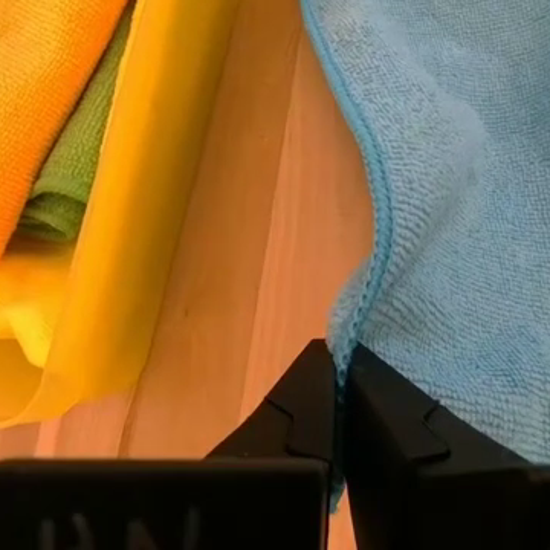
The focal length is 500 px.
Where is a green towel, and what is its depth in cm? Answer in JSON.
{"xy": [80, 181], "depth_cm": 17.7}
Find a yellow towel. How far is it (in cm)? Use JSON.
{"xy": [3, 294], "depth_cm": 19.6}
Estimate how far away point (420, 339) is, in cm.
14.0
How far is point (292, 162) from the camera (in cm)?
20.9
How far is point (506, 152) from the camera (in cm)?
17.3
